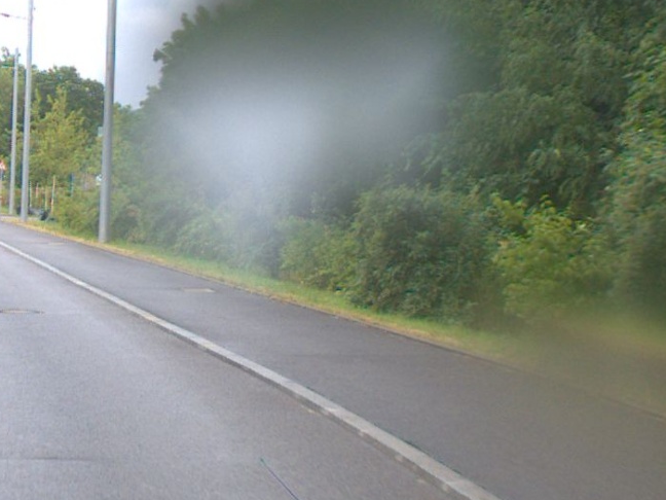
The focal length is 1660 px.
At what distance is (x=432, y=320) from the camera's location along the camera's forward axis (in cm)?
2277

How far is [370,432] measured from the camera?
11098mm

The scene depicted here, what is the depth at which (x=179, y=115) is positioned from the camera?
210 ft

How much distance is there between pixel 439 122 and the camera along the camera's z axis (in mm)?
29165

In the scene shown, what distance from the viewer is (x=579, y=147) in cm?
2345

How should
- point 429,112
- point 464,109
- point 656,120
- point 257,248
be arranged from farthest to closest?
1. point 257,248
2. point 429,112
3. point 464,109
4. point 656,120

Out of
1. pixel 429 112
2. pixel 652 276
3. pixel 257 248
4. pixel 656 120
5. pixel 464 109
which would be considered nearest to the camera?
pixel 652 276

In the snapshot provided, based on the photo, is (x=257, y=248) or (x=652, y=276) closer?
(x=652, y=276)

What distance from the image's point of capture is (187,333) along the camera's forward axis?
1918 centimetres

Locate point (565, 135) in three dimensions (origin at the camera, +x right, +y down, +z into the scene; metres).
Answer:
(3.19, -1.51, 23.43)

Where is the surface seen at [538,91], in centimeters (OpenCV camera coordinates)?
(303, -227, 2525)

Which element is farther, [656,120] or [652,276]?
[656,120]

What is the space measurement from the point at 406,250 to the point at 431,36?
5942 millimetres

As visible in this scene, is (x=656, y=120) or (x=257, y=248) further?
(x=257, y=248)

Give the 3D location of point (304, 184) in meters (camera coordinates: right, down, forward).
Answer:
(-0.75, -1.66, 44.12)

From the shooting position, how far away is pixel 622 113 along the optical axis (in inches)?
982

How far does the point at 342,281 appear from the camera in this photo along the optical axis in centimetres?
2862

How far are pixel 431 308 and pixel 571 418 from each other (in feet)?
34.5

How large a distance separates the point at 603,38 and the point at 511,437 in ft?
52.1

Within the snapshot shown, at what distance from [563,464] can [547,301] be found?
943cm

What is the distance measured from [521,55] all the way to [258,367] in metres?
10.1

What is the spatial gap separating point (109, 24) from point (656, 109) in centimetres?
3205

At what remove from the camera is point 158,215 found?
47.5m
